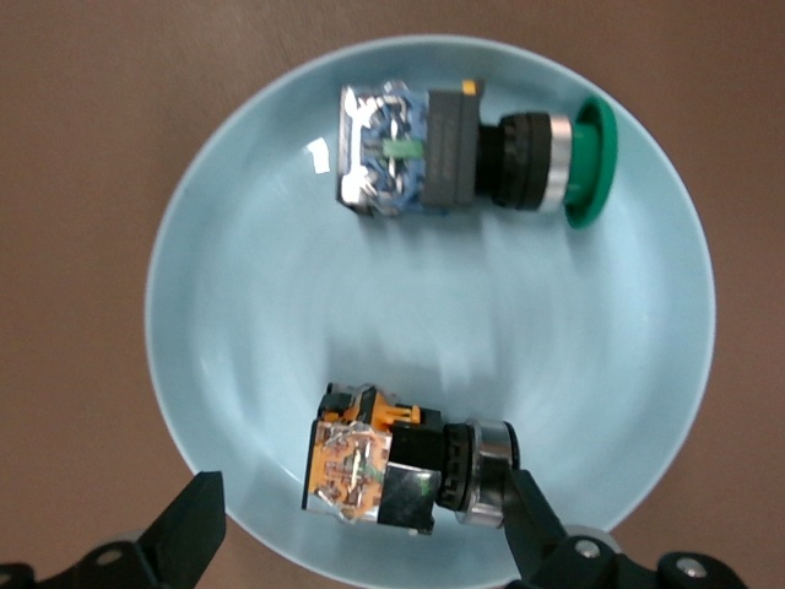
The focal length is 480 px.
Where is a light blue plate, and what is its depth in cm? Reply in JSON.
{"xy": [562, 331], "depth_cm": 16.7}
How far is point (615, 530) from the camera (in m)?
0.181
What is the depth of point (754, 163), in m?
0.161
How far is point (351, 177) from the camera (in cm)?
13.5
